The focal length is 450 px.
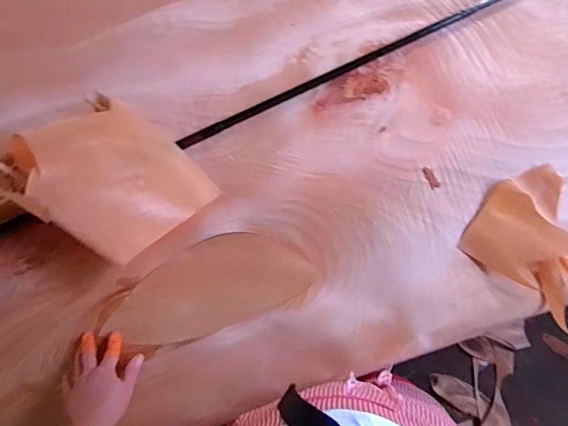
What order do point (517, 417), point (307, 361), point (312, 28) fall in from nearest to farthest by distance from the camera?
1. point (307, 361)
2. point (312, 28)
3. point (517, 417)

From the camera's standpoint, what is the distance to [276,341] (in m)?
0.692

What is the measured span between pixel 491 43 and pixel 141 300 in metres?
0.760

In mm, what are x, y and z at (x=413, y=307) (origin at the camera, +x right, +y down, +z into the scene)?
(198, 144, 689)

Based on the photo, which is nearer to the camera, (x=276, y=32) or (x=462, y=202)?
(x=462, y=202)

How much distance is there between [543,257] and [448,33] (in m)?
0.437

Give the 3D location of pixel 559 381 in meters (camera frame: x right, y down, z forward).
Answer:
(0.816, 0.499, 1.332)

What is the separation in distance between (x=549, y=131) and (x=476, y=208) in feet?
0.615

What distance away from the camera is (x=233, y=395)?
680 mm

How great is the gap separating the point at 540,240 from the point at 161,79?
2.298ft

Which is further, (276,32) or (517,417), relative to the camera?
(517,417)

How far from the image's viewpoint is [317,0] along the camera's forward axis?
2.894 ft

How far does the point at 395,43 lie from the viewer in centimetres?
82.6

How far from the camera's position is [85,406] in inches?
23.16

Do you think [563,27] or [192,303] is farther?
[563,27]

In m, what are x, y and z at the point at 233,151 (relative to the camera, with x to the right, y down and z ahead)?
(-0.086, -0.106, 0.774)

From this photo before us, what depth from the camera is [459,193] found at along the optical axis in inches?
28.71

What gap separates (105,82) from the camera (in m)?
0.849

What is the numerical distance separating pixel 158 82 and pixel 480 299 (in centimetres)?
66.8

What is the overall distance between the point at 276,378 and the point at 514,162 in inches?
20.31

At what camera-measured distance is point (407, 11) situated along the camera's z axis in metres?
0.848

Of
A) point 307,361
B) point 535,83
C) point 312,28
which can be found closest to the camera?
point 307,361

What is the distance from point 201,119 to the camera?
80.1cm
